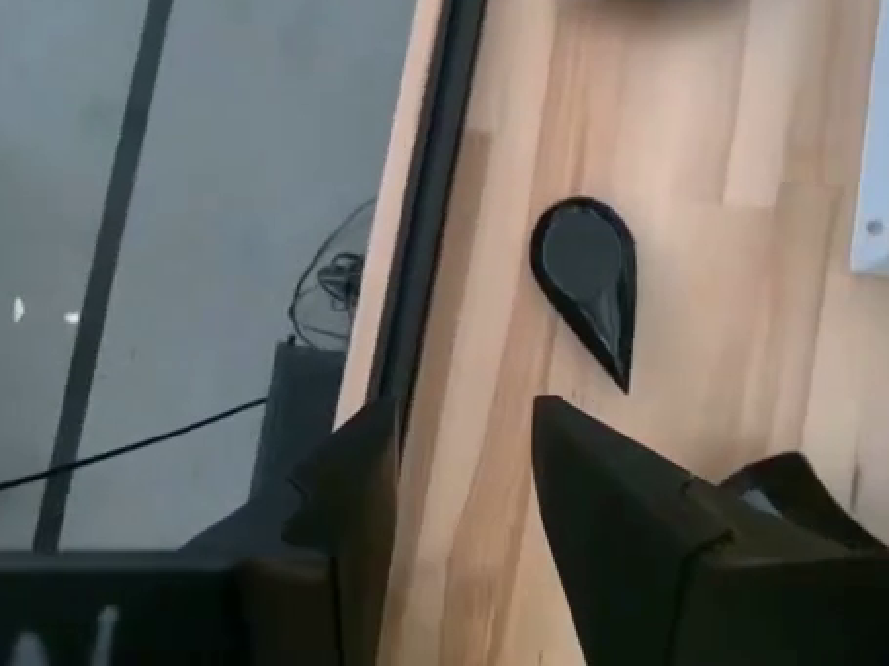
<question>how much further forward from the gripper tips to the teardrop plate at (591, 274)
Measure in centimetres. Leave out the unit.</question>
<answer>19.3</answer>
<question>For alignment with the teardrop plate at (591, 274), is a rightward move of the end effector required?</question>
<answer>Yes.</answer>
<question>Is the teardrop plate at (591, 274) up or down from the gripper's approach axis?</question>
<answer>down</answer>
